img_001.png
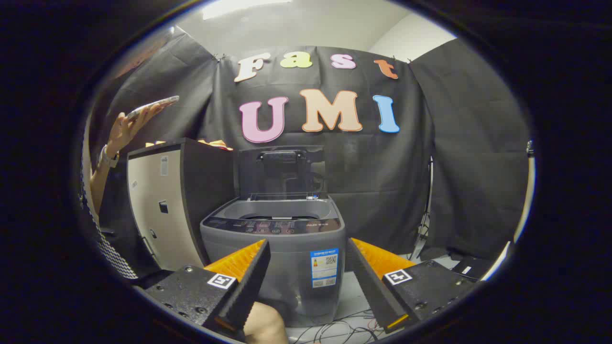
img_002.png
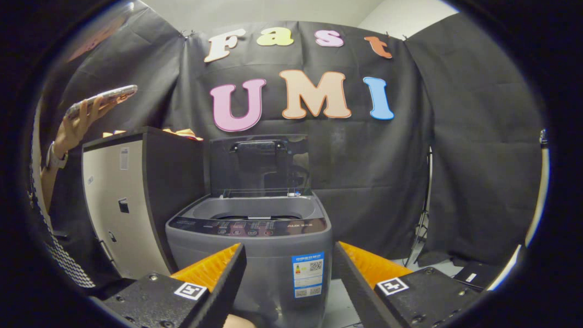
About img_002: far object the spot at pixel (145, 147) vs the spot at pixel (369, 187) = the spot at pixel (369, 187)
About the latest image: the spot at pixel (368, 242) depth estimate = 32 inches
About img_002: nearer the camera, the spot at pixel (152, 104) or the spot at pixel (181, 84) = the spot at pixel (152, 104)
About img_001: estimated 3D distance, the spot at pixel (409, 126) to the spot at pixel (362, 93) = 15 inches
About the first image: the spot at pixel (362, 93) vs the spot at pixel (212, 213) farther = the spot at pixel (362, 93)
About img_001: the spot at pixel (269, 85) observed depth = 31 inches
